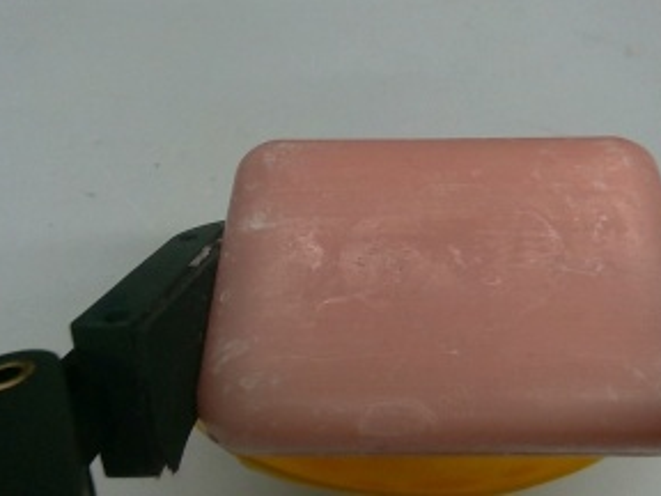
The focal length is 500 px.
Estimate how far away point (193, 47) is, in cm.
23.5
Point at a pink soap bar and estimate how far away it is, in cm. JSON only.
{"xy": [455, 315], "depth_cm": 7.1}
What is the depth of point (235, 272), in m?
0.076
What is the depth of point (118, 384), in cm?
6.3
